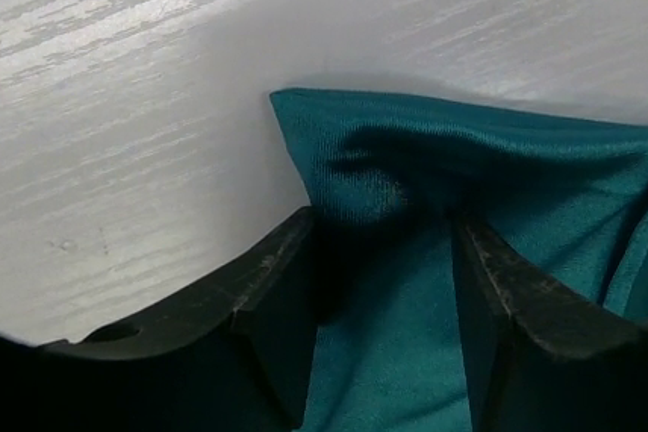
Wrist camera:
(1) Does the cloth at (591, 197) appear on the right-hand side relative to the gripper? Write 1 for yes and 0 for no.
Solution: 1
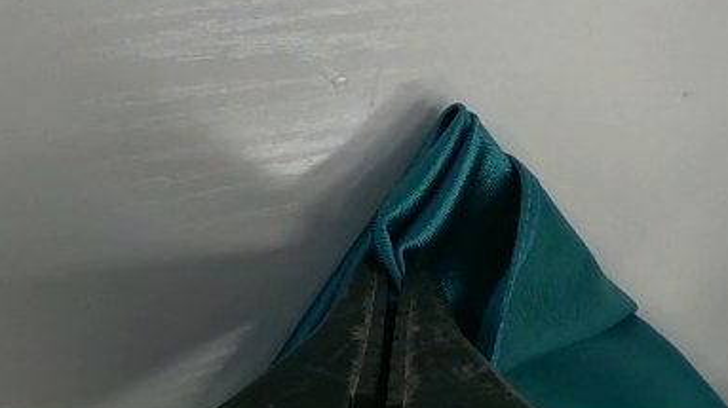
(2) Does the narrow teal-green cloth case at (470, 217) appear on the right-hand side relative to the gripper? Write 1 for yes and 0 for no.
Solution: 1
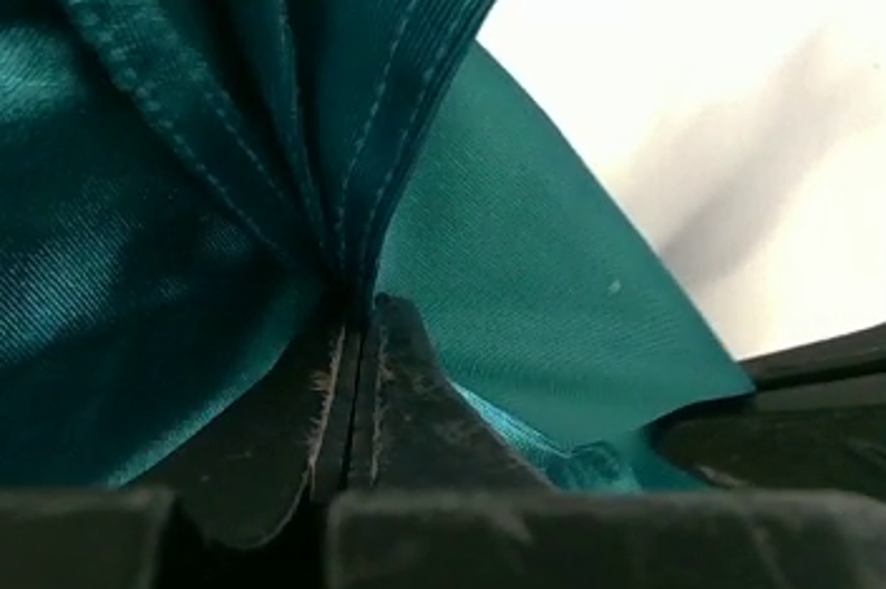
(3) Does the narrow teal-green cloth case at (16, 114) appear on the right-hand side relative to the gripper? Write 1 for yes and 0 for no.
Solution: 0
